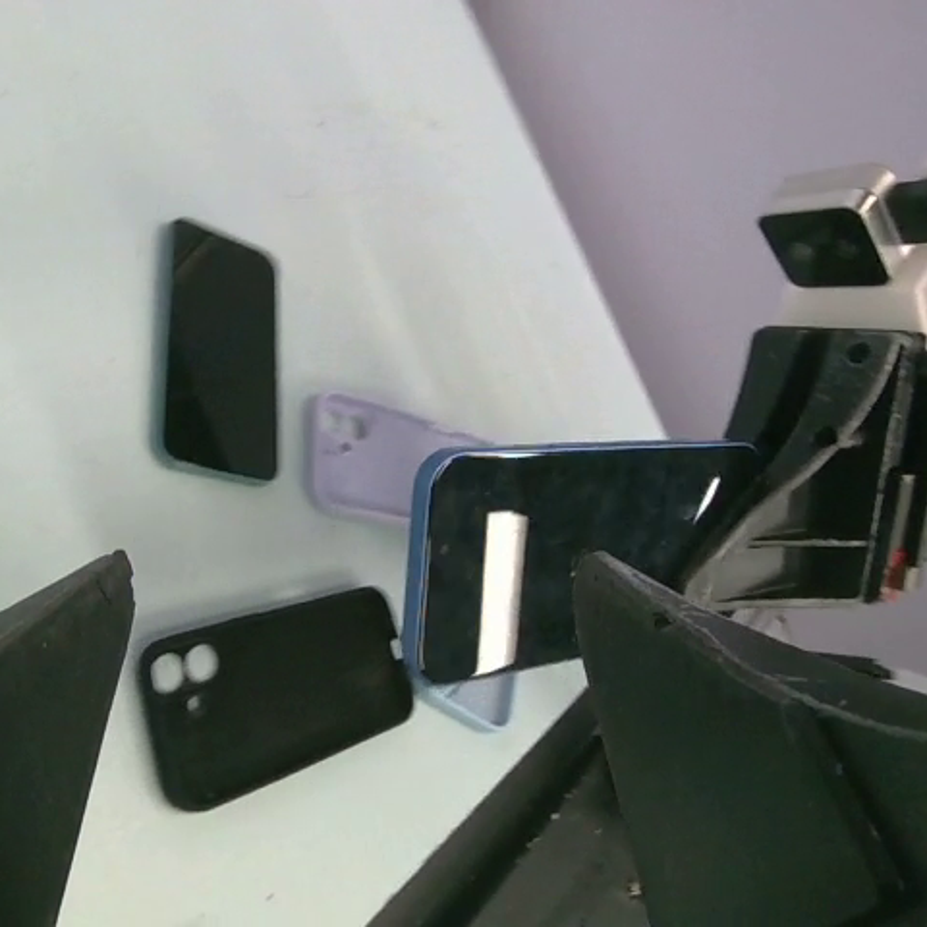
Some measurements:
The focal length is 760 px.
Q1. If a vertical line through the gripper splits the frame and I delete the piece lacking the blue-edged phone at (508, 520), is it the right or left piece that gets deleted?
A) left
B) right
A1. A)

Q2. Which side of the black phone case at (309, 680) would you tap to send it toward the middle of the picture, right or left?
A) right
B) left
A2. B)

